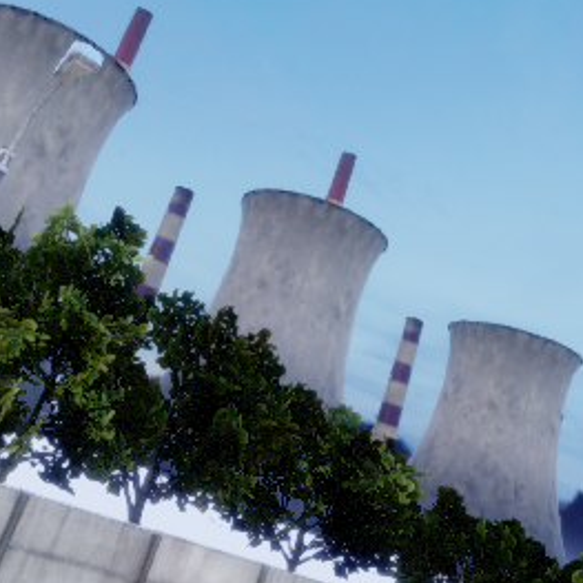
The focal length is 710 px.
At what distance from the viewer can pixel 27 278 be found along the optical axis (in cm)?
1809

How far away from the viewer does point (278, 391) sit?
21.5 m

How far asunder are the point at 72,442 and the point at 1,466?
1936 millimetres

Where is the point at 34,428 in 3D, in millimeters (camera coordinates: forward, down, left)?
(16655, 3141, 6167)

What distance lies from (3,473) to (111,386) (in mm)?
3235

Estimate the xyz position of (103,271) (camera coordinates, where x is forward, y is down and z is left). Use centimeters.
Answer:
(1793, -60, 496)

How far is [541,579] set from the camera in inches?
1121

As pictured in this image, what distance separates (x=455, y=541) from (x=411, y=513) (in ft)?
14.2

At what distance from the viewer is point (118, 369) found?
1839cm

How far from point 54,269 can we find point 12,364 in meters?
2.57

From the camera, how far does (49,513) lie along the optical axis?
13604 mm

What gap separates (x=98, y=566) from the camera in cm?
1429

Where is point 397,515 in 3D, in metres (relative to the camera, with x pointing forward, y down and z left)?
(26.35, 7.42, -3.38)

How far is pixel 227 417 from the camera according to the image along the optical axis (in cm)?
1942

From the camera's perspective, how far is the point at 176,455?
1939cm

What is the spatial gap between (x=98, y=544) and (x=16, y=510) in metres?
1.88

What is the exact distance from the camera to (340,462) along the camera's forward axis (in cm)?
2419
